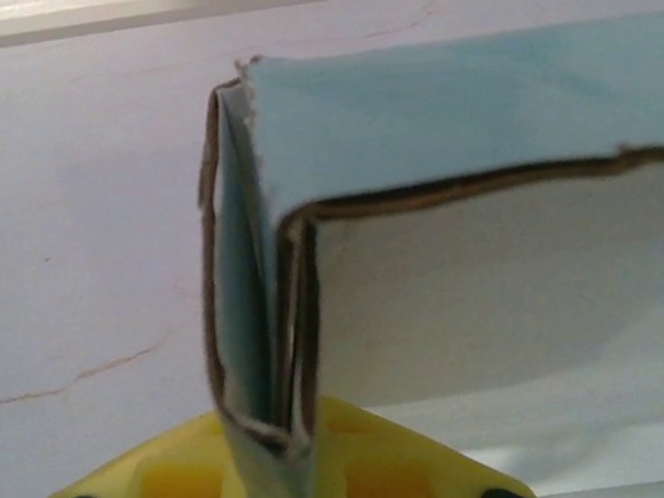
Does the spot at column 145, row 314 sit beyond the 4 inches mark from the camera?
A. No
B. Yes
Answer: B.
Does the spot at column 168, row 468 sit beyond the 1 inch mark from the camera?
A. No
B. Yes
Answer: B.
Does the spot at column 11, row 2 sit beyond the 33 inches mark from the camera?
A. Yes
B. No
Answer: B.
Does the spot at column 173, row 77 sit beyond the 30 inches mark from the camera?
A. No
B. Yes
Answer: A.
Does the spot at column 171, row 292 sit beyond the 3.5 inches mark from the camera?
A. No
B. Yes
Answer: B.
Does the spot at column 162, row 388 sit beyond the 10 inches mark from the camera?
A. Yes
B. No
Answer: B.
